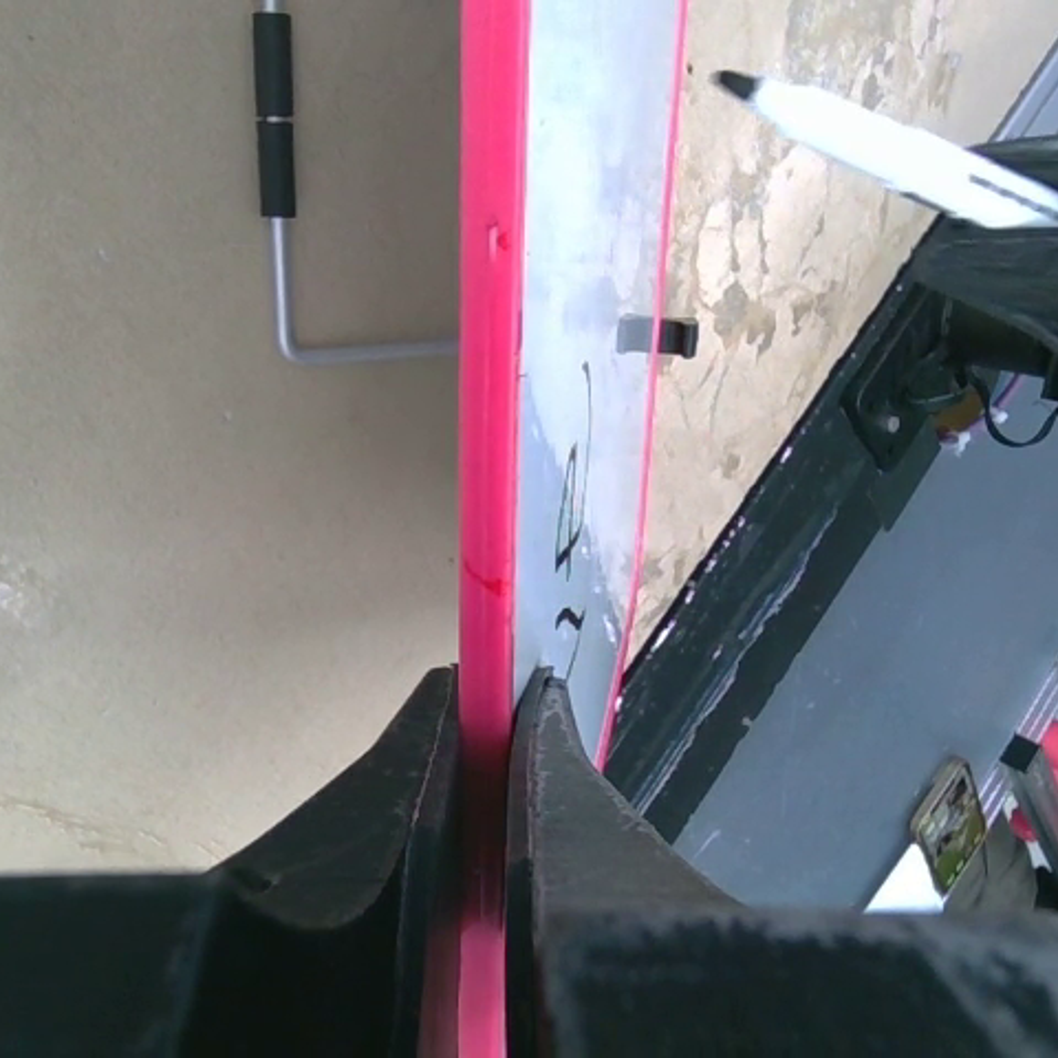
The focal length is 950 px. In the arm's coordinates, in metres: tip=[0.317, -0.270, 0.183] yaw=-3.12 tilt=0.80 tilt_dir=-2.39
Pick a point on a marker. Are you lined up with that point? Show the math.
Marker: at (940, 175)
Where the gripper would land, going straight down: (153, 458)
Gap right in the picture ≈ 0.072 m
Gap up in the picture ≈ 0.077 m
Picture right, in the arm's axes = (cos(yaw), sin(yaw)) = (cos(-3.12), sin(-3.12)) = (-1.000, -0.022)
Picture up, in the arm's axes = (-sin(yaw), cos(yaw)) = (0.022, -1.000)
Move = gap right · picture right + gap up · picture up = 0.072 · (-1.000, -0.022) + 0.077 · (0.022, -1.000) = (-0.070, -0.079) m
New position = tip + move = (0.317, -0.270) + (-0.070, -0.079) = (0.247, -0.349) m
Length of the move = √((-0.070)² + (-0.079)²) = 0.106 m
Lined up (within 0.02 m)? 0.106 ≥ 0.02, so no
